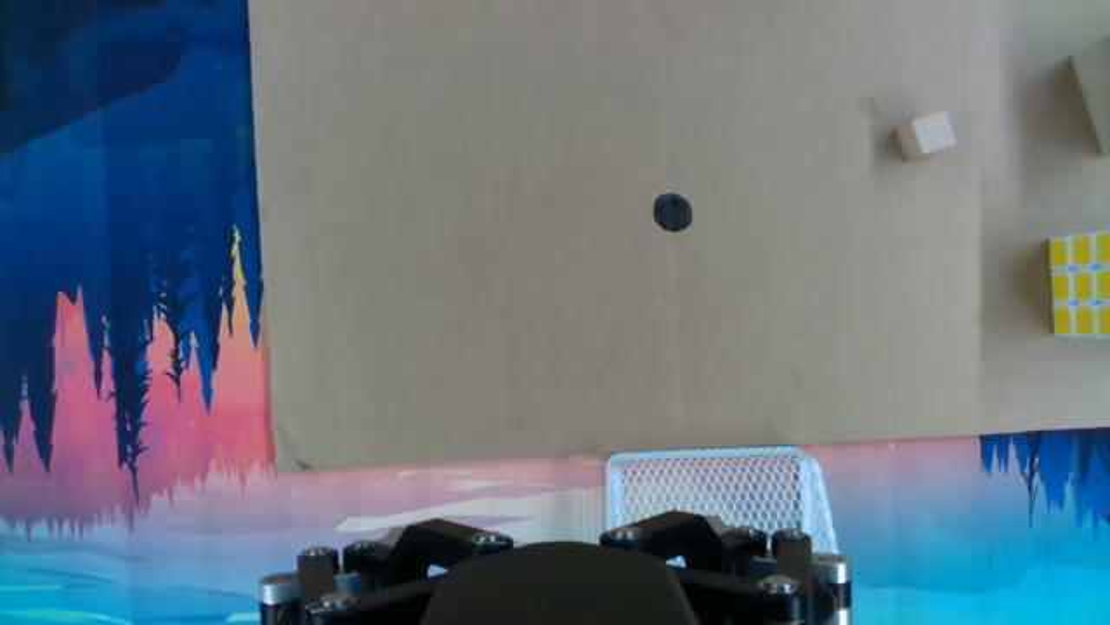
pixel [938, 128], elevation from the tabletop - 0.8 in
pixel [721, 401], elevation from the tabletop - 0.0 in
